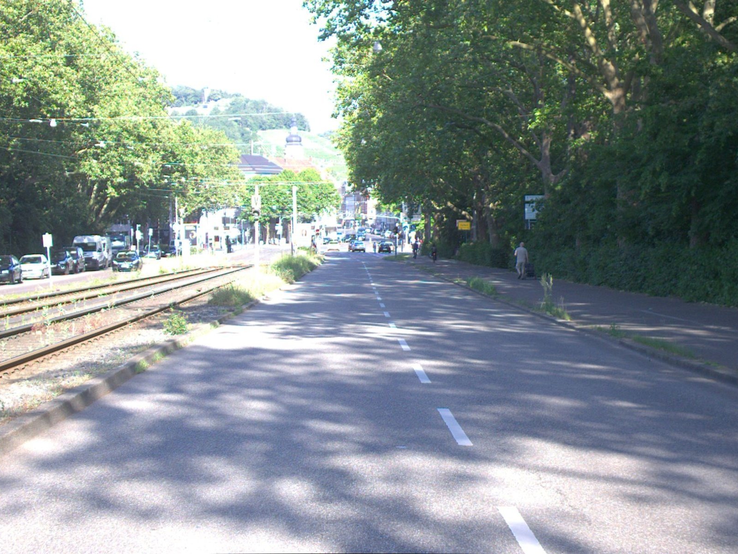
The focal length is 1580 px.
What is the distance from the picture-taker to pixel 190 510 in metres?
9.47

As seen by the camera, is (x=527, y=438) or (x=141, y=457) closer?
(x=141, y=457)

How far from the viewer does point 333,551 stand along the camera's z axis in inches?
324

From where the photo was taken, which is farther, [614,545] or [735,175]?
[735,175]

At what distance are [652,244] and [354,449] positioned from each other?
4036 cm

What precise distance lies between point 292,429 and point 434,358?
9.69 metres

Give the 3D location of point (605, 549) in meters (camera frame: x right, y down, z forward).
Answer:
(1.24, 1.42, 8.32)

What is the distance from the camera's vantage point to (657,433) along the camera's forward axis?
548 inches

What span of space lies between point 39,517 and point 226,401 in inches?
286

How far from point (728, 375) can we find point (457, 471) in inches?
348

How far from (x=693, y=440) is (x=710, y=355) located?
947 cm

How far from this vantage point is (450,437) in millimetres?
13388

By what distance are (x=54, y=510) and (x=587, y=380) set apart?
1137 cm

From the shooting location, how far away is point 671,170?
38263mm

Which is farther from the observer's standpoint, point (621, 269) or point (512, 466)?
point (621, 269)

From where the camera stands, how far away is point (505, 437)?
13375 mm

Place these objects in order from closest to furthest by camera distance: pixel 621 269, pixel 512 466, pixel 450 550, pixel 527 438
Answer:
pixel 450 550 < pixel 512 466 < pixel 527 438 < pixel 621 269

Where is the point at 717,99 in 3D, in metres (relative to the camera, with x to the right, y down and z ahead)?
(7.57, -3.82, 34.51)

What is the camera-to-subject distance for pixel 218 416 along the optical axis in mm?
14748

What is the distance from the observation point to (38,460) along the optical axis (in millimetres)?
11563

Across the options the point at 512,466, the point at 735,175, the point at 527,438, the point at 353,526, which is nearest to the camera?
the point at 353,526

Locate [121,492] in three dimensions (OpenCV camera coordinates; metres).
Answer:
(-1.59, 1.38, 10.17)

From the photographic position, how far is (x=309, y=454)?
477 inches
